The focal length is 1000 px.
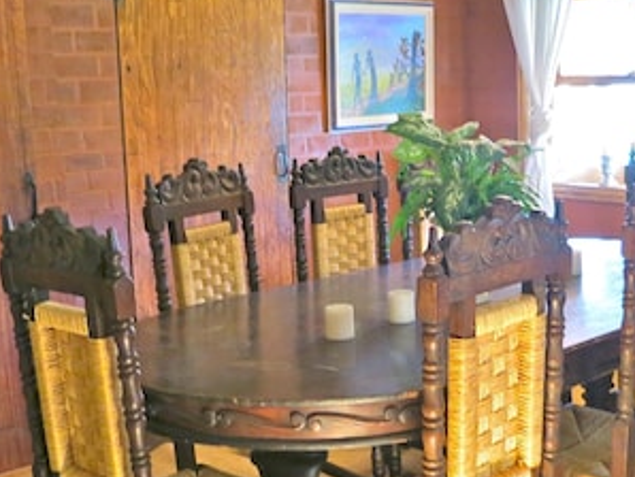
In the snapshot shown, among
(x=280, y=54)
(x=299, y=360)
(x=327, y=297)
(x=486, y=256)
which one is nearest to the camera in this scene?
(x=486, y=256)

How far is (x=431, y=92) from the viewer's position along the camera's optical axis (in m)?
5.28

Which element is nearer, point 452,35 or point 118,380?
point 118,380

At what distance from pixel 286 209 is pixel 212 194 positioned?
1287 mm

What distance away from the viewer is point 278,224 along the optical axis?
465 centimetres

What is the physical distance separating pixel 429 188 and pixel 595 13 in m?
2.67

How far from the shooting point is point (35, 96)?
3815mm

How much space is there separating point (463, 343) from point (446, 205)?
2.71ft

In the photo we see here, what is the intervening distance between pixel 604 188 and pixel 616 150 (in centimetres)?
22

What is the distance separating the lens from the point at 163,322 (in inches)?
111

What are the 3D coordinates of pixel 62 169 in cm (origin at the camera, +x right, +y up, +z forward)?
(-96, 26, 391)

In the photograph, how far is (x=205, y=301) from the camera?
319 centimetres

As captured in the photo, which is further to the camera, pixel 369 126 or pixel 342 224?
pixel 369 126

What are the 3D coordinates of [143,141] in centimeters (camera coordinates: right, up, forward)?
(-70, 39, 416)

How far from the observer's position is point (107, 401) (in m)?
2.06

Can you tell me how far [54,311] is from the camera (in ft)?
7.03

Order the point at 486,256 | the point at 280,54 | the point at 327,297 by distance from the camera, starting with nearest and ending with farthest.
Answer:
the point at 486,256 → the point at 327,297 → the point at 280,54

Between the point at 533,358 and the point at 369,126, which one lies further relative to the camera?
the point at 369,126

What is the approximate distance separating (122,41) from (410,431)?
2471 millimetres

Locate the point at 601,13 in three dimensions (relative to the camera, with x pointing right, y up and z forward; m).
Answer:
(1.43, 1.13, 4.92)

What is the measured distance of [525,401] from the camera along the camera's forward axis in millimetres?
2106

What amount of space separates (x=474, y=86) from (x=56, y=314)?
148 inches

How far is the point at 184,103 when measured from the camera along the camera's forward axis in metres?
4.26
